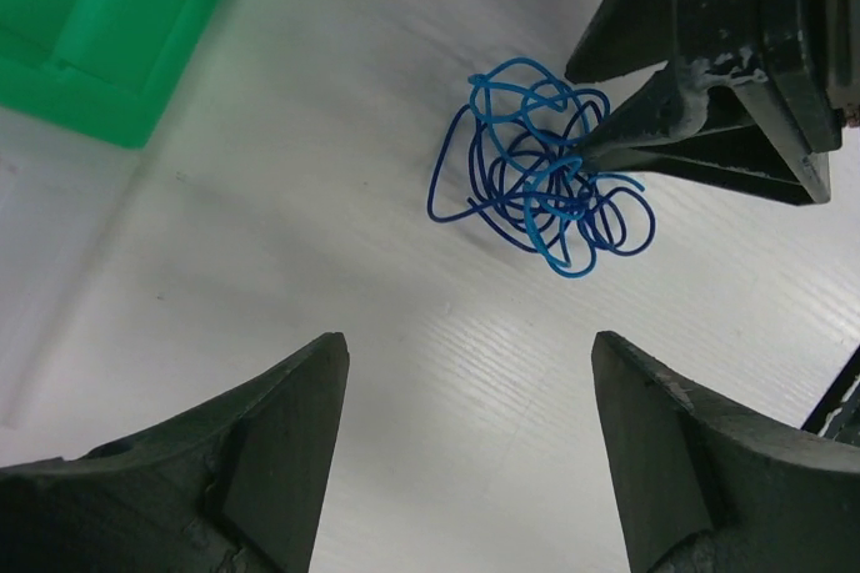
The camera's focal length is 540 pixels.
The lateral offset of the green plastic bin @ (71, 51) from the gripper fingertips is ten centimetres left.
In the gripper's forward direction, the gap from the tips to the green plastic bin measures five centimetres.
